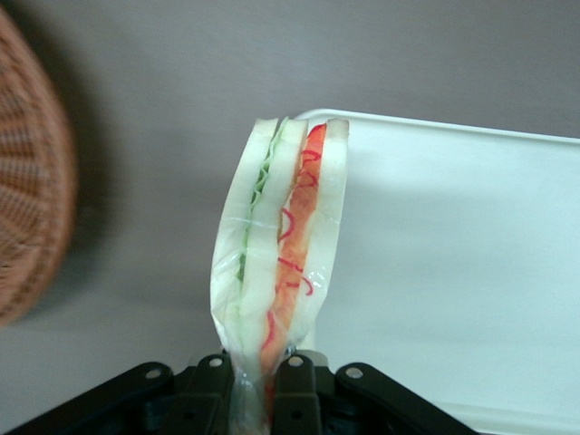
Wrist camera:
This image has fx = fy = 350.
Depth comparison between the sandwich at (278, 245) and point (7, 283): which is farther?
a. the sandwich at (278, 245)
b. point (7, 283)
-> b
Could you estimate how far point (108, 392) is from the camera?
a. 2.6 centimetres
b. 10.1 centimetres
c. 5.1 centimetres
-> b
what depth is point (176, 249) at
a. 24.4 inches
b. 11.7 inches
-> b
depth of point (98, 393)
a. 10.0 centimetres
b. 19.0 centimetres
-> a
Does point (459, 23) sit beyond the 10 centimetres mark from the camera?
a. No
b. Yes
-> b
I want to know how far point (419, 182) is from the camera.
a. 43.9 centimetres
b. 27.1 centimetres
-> b
